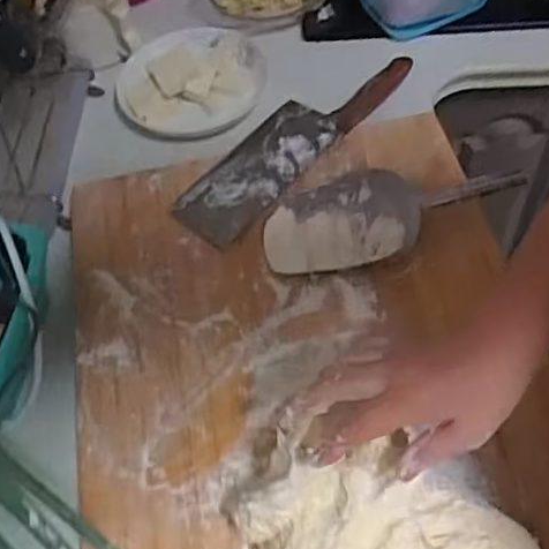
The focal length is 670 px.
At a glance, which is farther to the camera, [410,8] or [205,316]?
[410,8]

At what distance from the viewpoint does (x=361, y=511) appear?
0.453m

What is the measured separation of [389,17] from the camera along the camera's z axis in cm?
85.5

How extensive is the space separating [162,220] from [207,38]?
0.276 metres

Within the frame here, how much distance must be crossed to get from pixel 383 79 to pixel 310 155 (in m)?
0.132

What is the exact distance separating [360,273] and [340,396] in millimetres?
222

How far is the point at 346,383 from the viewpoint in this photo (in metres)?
0.414

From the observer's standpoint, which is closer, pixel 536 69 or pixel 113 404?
pixel 113 404

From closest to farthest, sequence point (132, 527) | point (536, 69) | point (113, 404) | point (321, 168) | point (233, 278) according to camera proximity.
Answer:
point (132, 527)
point (113, 404)
point (233, 278)
point (321, 168)
point (536, 69)

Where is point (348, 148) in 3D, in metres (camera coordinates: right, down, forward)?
(0.081, -0.137, 0.721)

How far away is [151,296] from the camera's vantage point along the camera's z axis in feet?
2.131

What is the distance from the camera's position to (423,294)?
0.611 metres

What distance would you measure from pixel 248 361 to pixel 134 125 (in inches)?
13.04

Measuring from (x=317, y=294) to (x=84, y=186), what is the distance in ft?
0.894

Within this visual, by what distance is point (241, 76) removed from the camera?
2.756 ft

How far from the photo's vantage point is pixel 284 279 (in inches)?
25.09

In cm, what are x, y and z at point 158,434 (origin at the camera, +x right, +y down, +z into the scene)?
(-9.6, 13.2, 57.2)

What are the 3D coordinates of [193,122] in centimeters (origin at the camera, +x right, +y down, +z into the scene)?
(-9.4, -17.6, 77.6)

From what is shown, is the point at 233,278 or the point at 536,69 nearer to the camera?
the point at 233,278

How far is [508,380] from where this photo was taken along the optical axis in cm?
39.3

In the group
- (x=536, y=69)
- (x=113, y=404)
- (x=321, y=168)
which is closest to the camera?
(x=113, y=404)

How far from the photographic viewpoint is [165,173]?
0.730 meters

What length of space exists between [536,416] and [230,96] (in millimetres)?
522
